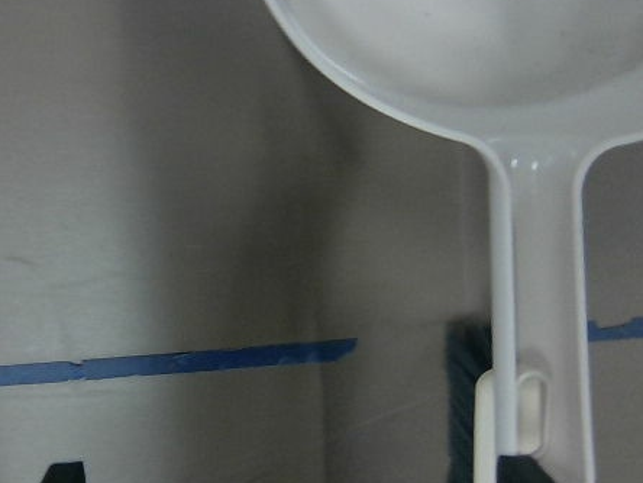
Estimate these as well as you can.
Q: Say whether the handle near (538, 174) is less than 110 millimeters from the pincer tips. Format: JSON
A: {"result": false}
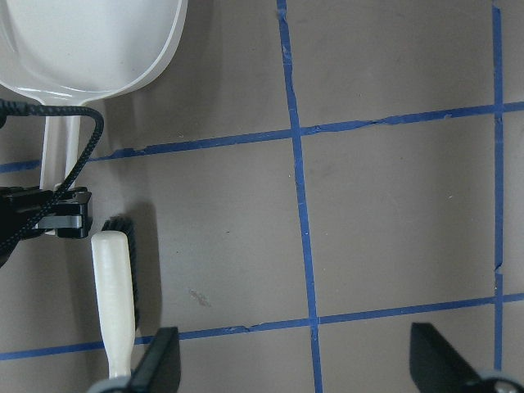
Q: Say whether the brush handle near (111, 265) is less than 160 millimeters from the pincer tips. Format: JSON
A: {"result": false}
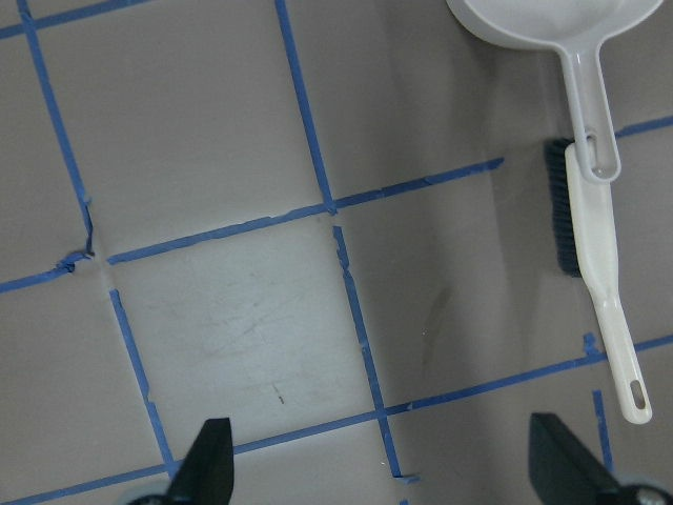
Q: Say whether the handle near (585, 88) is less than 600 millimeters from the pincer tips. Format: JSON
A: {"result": true}
